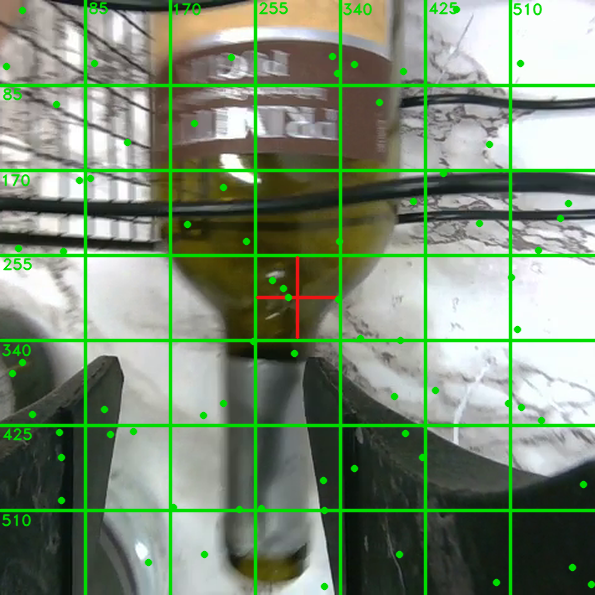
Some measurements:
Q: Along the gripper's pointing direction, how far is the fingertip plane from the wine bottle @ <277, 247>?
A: 1.9cm forward.
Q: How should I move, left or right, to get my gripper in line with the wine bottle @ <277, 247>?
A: I'd say right.
